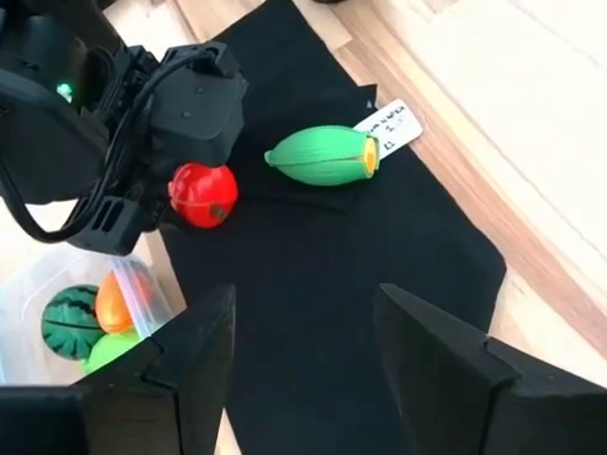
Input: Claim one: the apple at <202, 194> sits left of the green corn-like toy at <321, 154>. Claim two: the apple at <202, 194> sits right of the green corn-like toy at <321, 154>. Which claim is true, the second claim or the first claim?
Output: the first claim
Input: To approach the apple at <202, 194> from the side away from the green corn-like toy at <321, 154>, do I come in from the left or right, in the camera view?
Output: left
